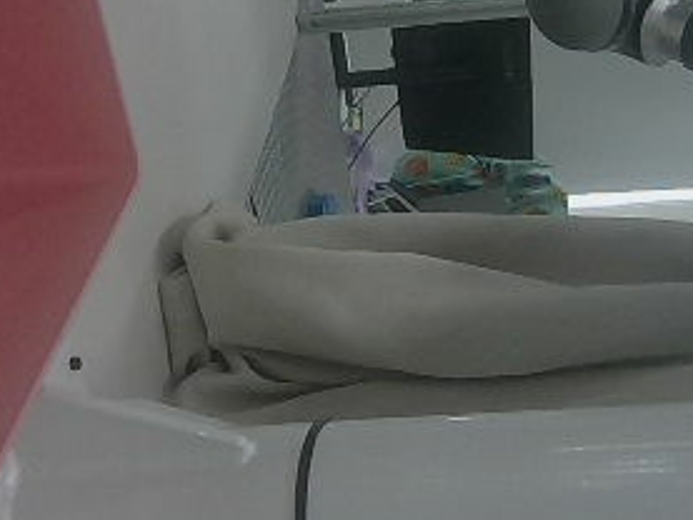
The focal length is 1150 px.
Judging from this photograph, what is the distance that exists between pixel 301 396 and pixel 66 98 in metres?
0.475

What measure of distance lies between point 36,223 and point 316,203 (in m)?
1.199

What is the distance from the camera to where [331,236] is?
1.110 meters

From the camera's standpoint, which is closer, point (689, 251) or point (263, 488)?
point (263, 488)

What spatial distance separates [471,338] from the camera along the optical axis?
103.3 cm

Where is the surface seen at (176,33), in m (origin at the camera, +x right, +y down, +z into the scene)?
(-0.172, -0.229, 1.159)

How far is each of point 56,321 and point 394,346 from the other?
0.493 m

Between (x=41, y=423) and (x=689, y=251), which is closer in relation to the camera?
(x=41, y=423)

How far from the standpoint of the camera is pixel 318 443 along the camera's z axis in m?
0.702

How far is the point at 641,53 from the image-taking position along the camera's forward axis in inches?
52.04

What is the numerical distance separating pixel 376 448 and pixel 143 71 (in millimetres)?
500

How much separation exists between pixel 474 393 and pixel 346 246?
18.6 centimetres

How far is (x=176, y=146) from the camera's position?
1.140 metres

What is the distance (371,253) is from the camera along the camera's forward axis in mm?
1058

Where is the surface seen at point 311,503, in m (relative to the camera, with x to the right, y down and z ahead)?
(-0.020, 0.139, 0.677)

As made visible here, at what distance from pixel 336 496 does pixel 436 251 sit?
1.539 feet

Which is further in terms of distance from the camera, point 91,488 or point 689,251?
point 689,251

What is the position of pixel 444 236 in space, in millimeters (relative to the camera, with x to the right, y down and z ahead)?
(95, -23, 1118)

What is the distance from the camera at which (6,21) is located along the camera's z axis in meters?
0.658

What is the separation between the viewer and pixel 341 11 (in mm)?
1826

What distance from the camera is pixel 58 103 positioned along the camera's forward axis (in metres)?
0.685
